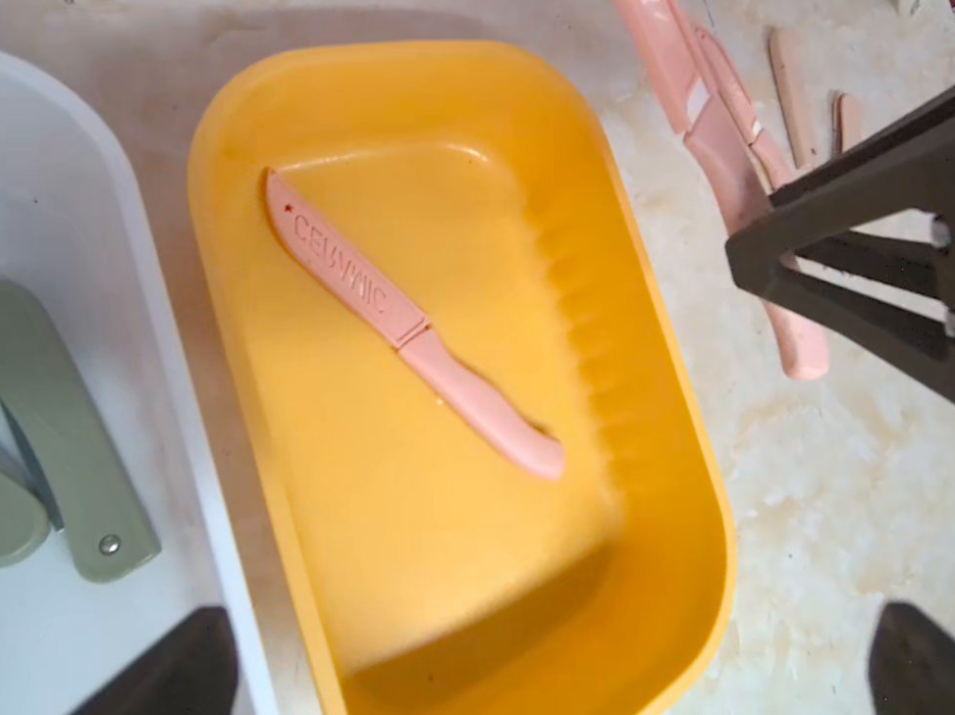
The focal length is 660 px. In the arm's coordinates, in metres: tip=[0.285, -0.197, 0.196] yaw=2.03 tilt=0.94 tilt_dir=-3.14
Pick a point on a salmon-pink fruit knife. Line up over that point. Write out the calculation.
Salmon-pink fruit knife: at (320, 250)
Going straight down, the gripper lands at: (297, 565)
Gap right in the picture ~ -0.005 m (measured parallel to the ground, though from here the point appears right of the landing spot)
Gap up in the picture ~ 0.112 m
Picture right, in the arm's axes = (cos(yaw), sin(yaw)) = (cos(2.03), sin(2.03)) = (-0.443, 0.896)
Picture up, in the arm's axes = (-sin(yaw), cos(yaw)) = (-0.896, -0.443)
Move = gap right * picture right + gap up * picture up = -0.005 * (-0.443, 0.896) + 0.112 * (-0.896, -0.443) = (-0.098, -0.054) m
Target = tip + move = (0.285, -0.197) + (-0.098, -0.054) = (0.187, -0.251) m
Length of the move = sqrt((-0.098)**2 + (-0.054)**2) = 0.112 m
Already lined up (within 0.02 m)? 0.112 >= 0.02, so no
